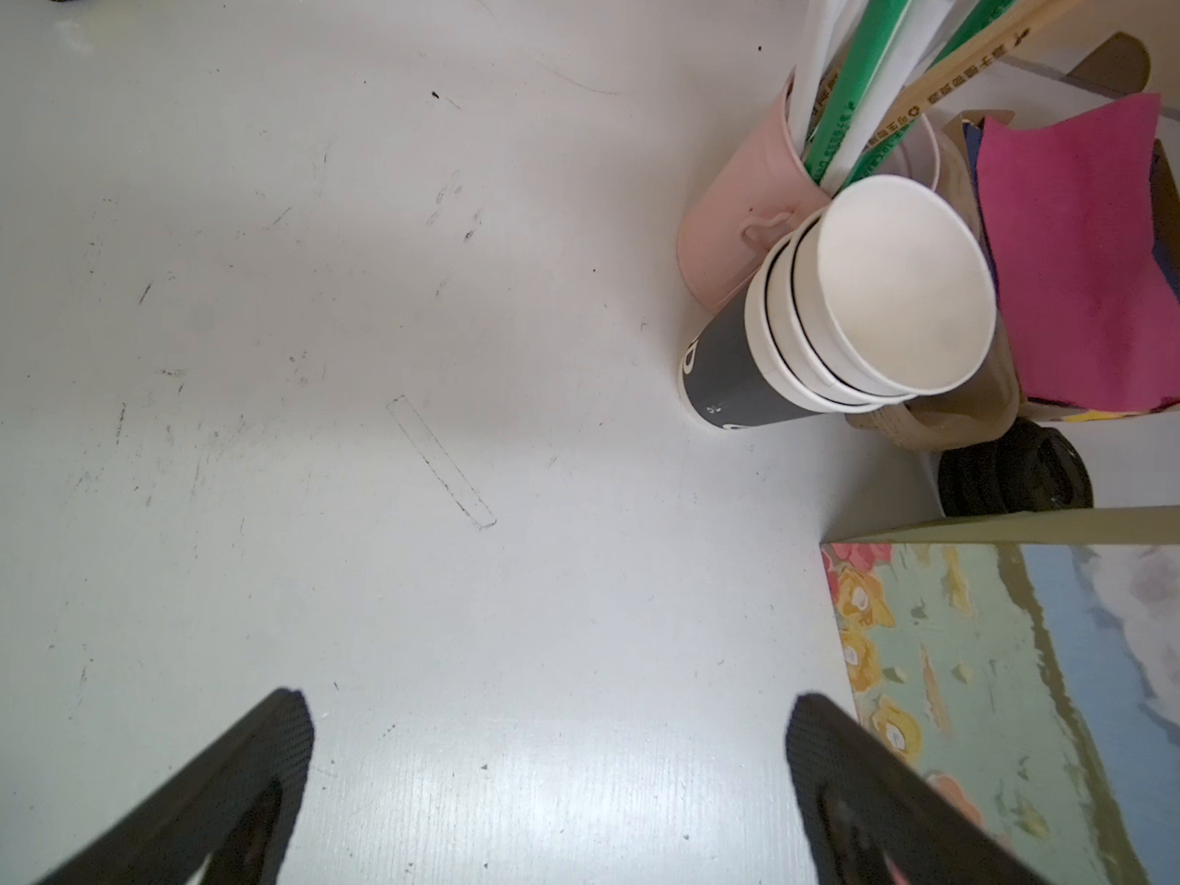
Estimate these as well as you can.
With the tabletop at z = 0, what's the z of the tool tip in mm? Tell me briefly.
The tips are 190mm up.
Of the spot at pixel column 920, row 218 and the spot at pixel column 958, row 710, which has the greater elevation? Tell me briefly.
The spot at pixel column 920, row 218 is higher.
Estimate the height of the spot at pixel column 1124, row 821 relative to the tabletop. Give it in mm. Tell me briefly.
Its height is 137mm.
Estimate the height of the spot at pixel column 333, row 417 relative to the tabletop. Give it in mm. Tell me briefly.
Its height is 0mm.
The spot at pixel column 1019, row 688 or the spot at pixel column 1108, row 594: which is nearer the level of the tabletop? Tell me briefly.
The spot at pixel column 1019, row 688 is lower.
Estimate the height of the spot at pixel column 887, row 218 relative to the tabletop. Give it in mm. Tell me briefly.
Its height is 136mm.
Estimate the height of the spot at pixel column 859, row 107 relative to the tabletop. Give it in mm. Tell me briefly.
Its height is 142mm.
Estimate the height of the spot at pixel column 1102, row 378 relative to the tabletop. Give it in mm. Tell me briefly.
It's 52mm up.
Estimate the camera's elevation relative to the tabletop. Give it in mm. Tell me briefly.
It's 290mm up.
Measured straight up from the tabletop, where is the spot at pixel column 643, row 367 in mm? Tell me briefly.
Its height is 0mm.
